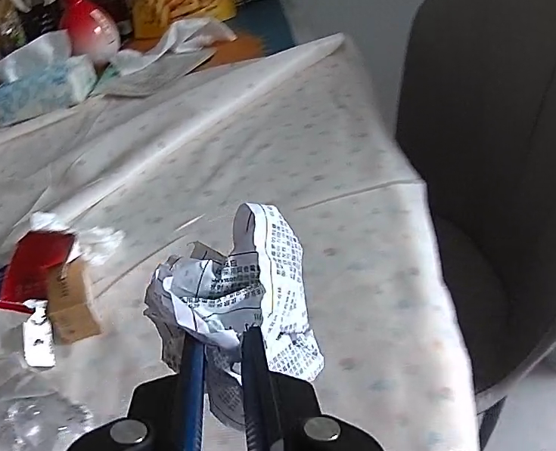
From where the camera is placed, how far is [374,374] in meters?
0.233

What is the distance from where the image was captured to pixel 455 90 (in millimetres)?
646

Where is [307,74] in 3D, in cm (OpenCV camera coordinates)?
(3.8, -18.0, 53.7)

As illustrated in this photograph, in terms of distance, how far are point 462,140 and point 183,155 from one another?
44.4 cm

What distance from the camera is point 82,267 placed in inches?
11.25

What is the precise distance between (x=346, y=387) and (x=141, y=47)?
72.7 cm

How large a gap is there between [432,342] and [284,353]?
14.1 centimetres

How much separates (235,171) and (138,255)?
4.62 inches

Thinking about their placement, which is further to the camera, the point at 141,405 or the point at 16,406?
the point at 16,406

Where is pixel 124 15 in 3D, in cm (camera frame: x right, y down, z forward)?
(-30.2, -43.1, 84.1)

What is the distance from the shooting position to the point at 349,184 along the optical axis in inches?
14.27

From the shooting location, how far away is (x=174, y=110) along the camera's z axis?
457 mm

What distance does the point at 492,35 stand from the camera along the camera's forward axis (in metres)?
0.568

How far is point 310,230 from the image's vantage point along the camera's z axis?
1.072 ft

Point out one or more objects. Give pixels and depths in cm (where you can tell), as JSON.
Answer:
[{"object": "blister pack", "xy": [38, 343], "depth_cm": 24.4}, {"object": "grey chair", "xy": [543, 128], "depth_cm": 52.3}, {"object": "crushed clear bottle", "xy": [12, 411]}, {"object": "small brown box", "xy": [69, 301], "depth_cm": 25.7}]

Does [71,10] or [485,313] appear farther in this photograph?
[71,10]

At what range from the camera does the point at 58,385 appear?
24.6cm

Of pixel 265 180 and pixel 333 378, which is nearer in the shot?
pixel 333 378
